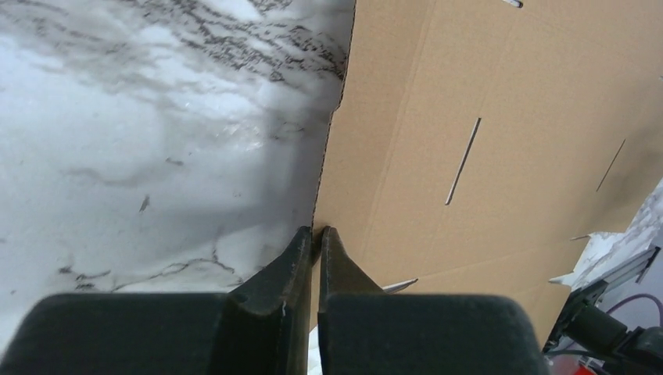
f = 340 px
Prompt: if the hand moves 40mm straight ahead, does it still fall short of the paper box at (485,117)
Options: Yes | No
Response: Yes

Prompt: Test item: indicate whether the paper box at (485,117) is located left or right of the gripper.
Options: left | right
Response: right

